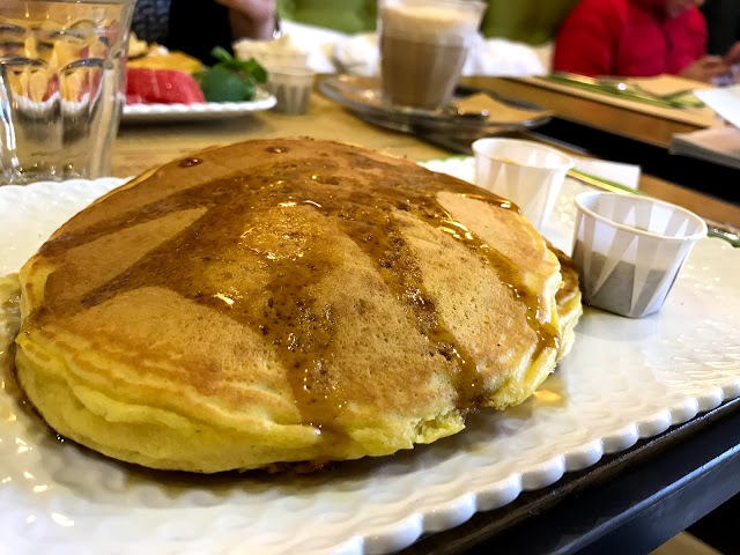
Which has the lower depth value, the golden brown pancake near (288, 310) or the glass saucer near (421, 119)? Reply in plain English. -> It's the golden brown pancake.
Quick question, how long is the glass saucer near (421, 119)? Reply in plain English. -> My estimate is 150 mm.
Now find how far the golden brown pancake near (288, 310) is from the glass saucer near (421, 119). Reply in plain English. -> 317 mm
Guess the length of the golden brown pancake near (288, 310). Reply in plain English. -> It measures roughly 200 mm.
